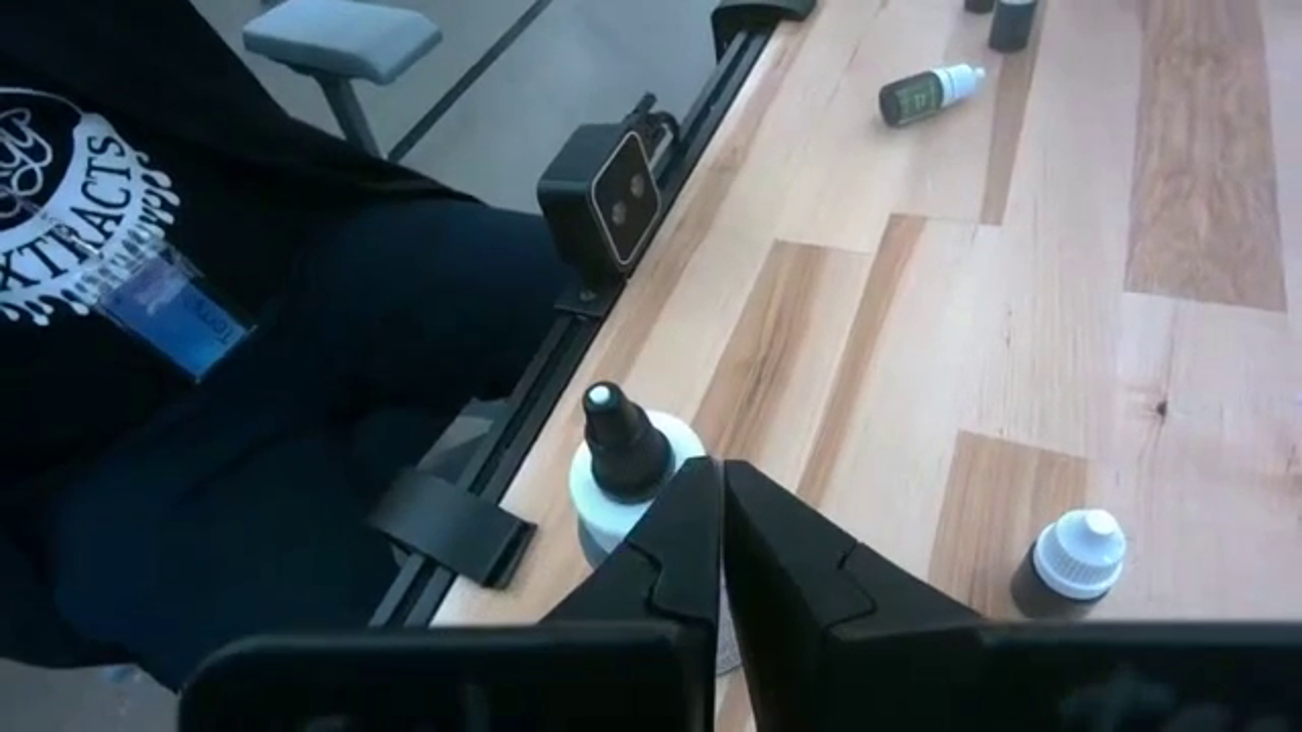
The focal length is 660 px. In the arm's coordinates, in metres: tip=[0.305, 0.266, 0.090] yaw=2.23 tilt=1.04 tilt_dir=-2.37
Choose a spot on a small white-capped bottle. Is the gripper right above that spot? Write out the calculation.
Small white-capped bottle: at (1071, 560)
Going straight down, the gripper lands at: (757, 655)
Error right in the image ≈ 0.076 m
Error up in the image ≈ 0.008 m
Image right, in the arm's axes = (cos(yaw), sin(yaw)) = (cos(2.23), sin(2.23)) = (-0.612, 0.790)
Image up, in the arm's axes = (-sin(yaw), cos(yaw)) = (-0.790, -0.612)
Move = error right × image right + error up × image up = 0.076 × (-0.612, 0.790) + 0.008 × (-0.790, -0.612) = (-0.053, 0.055) m
Target = tip + move = (0.305, 0.266) + (-0.053, 0.055) = (0.252, 0.321) m
Length of the move = √((-0.053)² + 0.055²) = 0.076 m
Lined up (within 0.02 m)? 0.076 ≥ 0.02, so no
